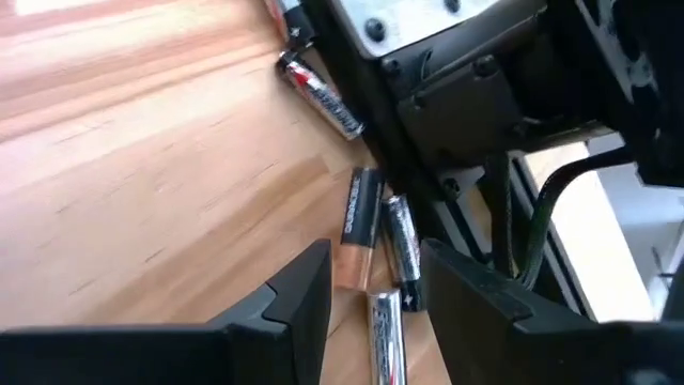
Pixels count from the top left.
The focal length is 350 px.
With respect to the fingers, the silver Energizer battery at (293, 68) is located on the left.
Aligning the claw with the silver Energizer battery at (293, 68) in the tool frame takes 31 mm to the left and 54 mm up.
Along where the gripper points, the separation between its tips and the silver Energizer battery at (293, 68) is 50 mm.
